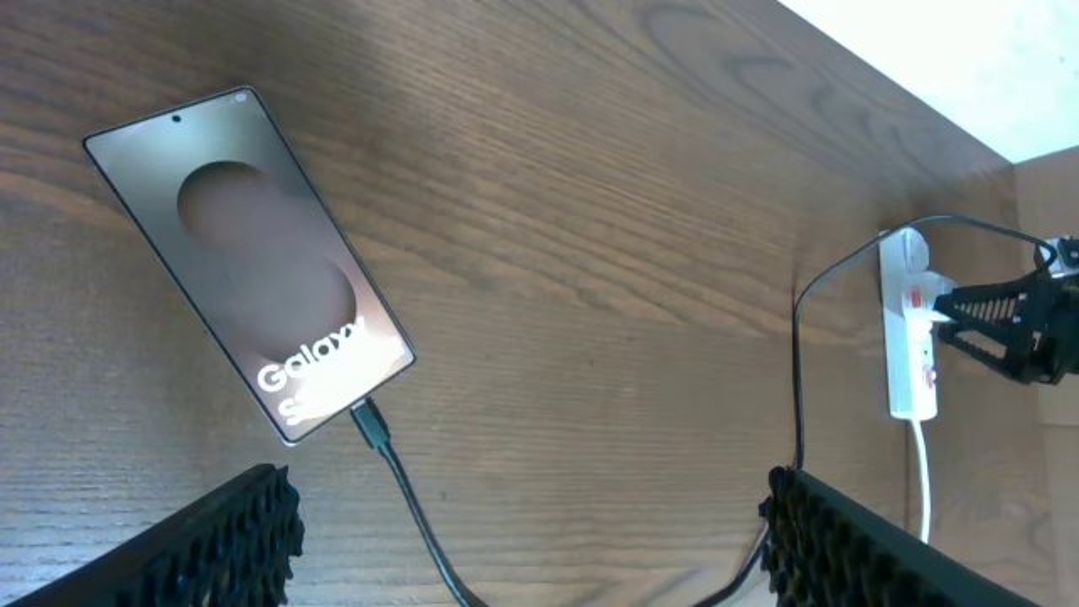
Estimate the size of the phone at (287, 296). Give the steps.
Actual size ≈ 16.1 cm
Edge pixels: (164, 111), (357, 400)
Size in the image = √((357 − 164)² + (400 − 111)²) = 348 px
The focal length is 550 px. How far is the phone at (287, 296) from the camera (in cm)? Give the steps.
Distance from the camera = focal length × actual size / size in the image = 550 × 16.1 / 348 = 25.4 cm
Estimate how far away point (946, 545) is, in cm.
62.0
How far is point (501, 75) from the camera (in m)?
0.36
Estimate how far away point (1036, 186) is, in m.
0.90
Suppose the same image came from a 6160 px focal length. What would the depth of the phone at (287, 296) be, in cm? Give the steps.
Distance from the camera = focal length × actual size / size in the image = 6160 × 16.1 / 348 = 285.0 cm
